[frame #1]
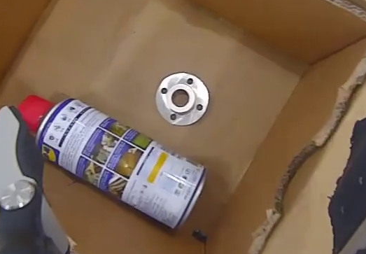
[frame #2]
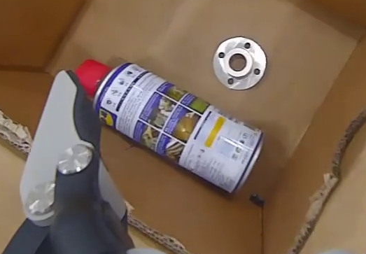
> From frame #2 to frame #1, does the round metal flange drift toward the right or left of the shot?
left
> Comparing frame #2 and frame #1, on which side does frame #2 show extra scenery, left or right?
left
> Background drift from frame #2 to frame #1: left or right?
left
